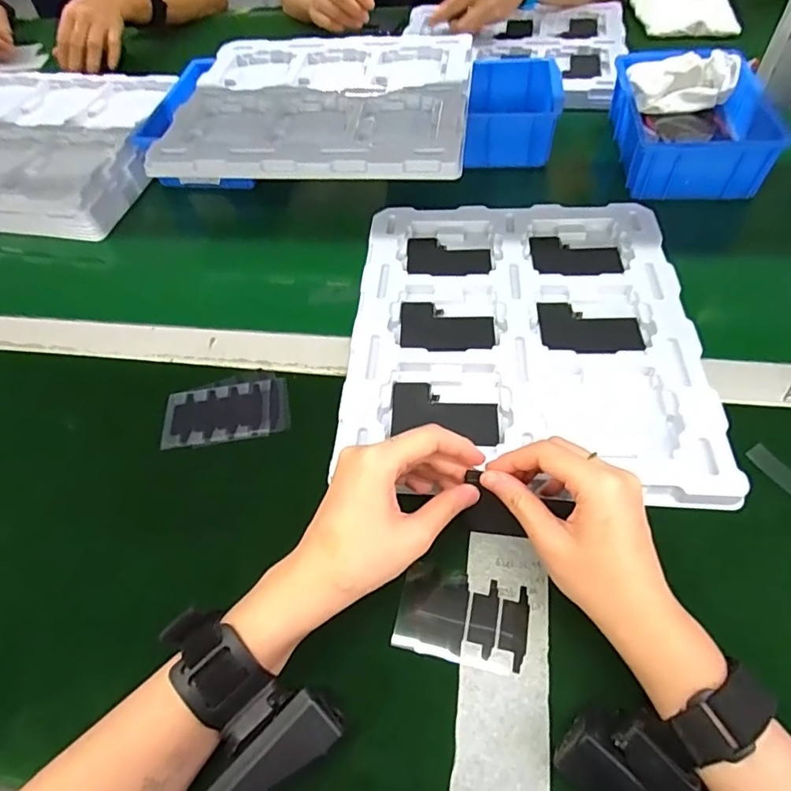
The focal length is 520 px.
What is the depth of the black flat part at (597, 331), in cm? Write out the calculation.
Edges: (538, 324), (643, 340)
Real size ≈ 8.8 cm
Size in pixels = sqrt((643 - 538)^2 + (340 - 324)^2) = 106 px
Distance = focal length * real size / size in pixels = 520 * 8.8 / 106 = 43.2 cm
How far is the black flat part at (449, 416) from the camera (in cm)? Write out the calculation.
Edges: (391, 407), (498, 419)
Real size ≈ 8.1 cm
Size in pixels = sqrt((498 - 391)^2 + (419 - 407)^2) = 108 px
Distance = focal length * real size / size in pixels = 520 * 8.1 / 108 = 39.0 cm
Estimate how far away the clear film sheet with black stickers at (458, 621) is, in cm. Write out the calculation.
Edges: (399, 602), (527, 634)
Real size ≈ 8.1 cm
Size in pixels = sqrt((527 - 399)^2 + (634 - 602)^2) = 132 px
Distance = focal length * real size / size in pixels = 520 * 8.1 / 132 = 31.9 cm
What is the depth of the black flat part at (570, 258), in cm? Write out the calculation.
Edges: (530, 254), (621, 261)
Real size ≈ 8.5 cm
Size in pixels = sqrt((621 - 530)^2 + (261 - 254)^2) = 91 px
Distance = focal length * real size / size in pixels = 520 * 8.5 / 91 = 48.6 cm
